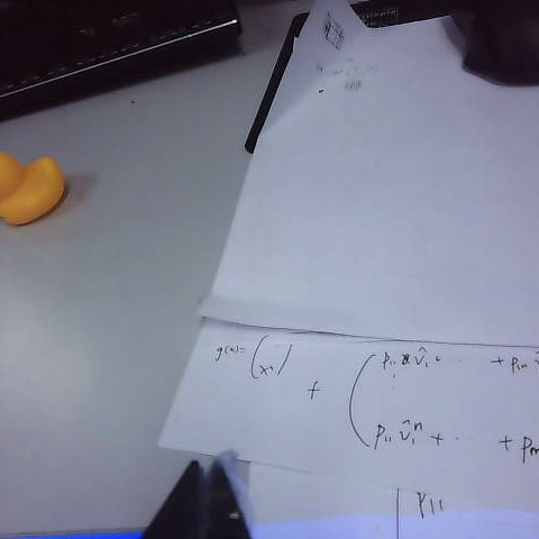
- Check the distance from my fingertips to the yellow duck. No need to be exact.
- 28 cm
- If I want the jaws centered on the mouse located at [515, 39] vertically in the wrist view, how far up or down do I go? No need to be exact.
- 4 cm up
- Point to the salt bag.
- I can't see the salt bag here.
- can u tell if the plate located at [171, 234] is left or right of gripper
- I can't see the plate here.
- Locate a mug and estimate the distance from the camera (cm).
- I can't see the mug here.
